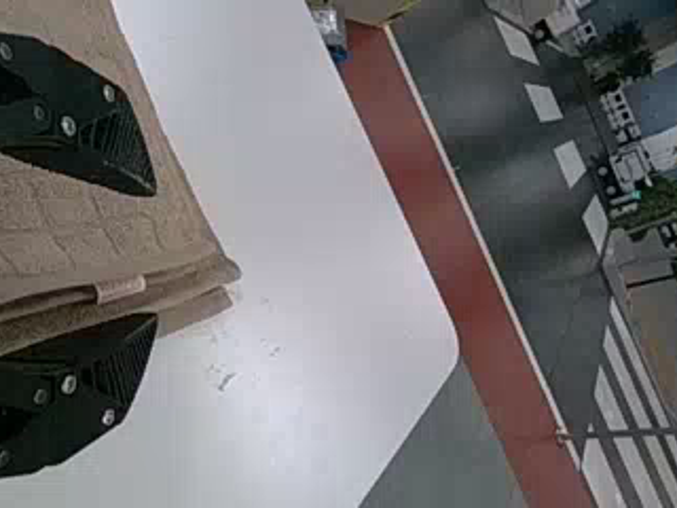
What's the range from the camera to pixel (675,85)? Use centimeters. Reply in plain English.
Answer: It's roughly 1058 centimeters from the lens.
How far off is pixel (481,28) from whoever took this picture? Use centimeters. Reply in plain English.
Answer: About 504 centimeters from the camera.
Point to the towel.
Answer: (20,223)
